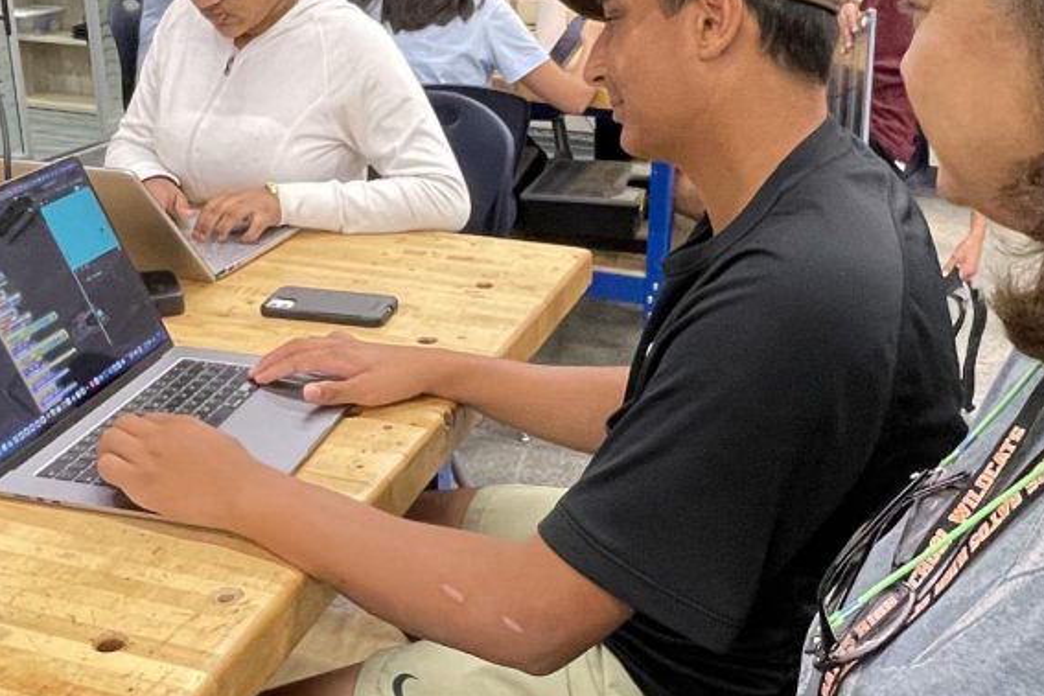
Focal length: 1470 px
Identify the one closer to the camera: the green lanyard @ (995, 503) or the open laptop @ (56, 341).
The green lanyard
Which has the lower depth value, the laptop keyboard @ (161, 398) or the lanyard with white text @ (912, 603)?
The lanyard with white text
